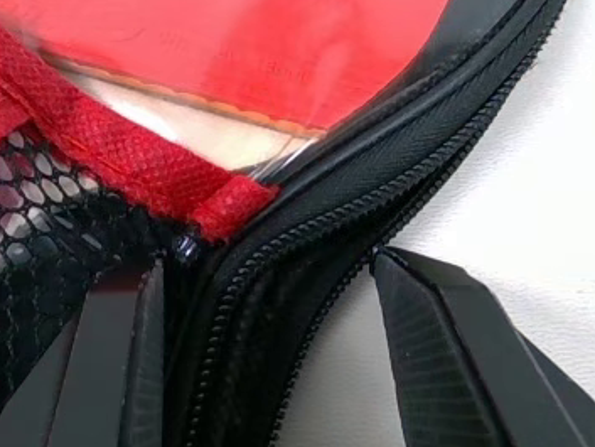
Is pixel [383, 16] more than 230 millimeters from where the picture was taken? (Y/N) N
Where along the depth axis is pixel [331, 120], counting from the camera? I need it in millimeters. Around 103 millimeters.
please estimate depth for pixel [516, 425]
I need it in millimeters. Roughly 67 millimeters from the viewpoint.
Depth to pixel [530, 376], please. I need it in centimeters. Roughly 7.2 centimeters from the viewpoint.
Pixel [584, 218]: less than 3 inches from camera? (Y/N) N
